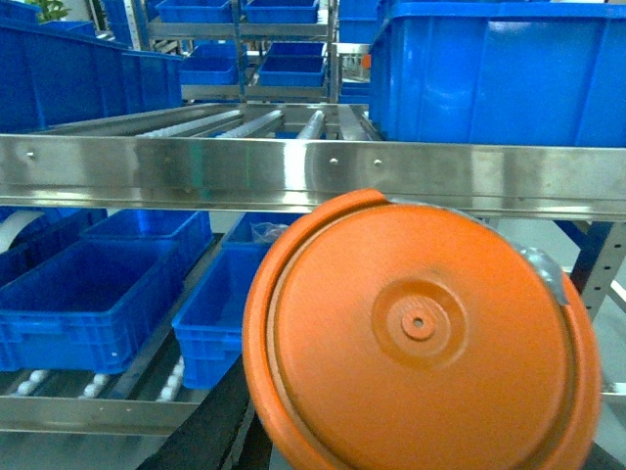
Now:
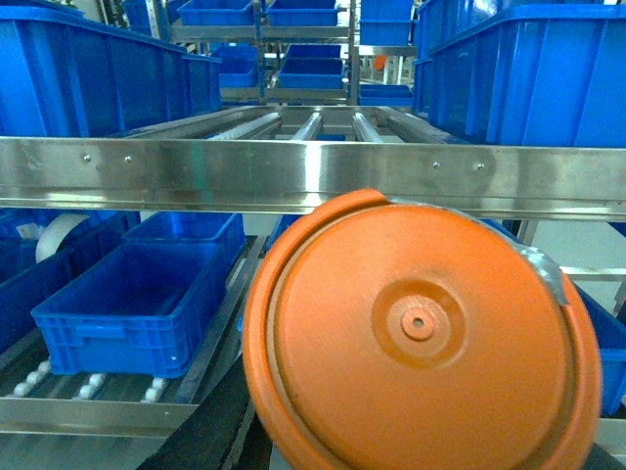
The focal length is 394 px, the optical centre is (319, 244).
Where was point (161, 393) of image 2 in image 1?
[101, 388]
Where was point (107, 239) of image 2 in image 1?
[68, 236]
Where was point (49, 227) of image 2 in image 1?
[4, 224]
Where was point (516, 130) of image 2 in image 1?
[414, 127]
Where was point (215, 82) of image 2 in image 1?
[175, 79]
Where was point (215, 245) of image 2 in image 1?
[172, 242]
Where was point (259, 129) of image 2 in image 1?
[209, 126]
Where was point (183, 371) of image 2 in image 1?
[125, 367]
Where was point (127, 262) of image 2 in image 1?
[84, 259]
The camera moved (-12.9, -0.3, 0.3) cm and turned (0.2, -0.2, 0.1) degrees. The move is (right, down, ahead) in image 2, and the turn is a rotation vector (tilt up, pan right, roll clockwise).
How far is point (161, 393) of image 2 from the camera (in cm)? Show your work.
Same point in image 1: (101, 388)
Lens distortion: small
Corrected for the turn = (101, 388) rotated by (-0.2, 0.2, -0.1) degrees = (103, 390)
Disparity in x = 103 - 161 = -58 px
Pixels from centre = 103 - 319 = -216 px
Depth = (focal length * move right - pixels from centre * move ahead) / disparity = (394 * (-12.9) - (-216) * 0.3) / (-58) = (-5082.6 - (-64.8)) / (-58) = -5017.8 / (-58) = 86.5 cm
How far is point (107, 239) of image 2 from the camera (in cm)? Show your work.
Same point in image 1: (68, 236)
Lens distortion: small
Corrected for the turn = (68, 236) rotated by (-0.2, 0.2, -0.1) degrees = (70, 238)
Disparity in x = 70 - 107 = -37 px
Pixels from centre = 70 - 319 = -249 px
Depth = (focal length * move right - pixels from centre * move ahead) / disparity = (394 * (-12.9) - (-249) * 0.3) / (-37) = (-5082.6 - (-74.7)) / (-37) = -5007.9 / (-37) = 135.3 cm
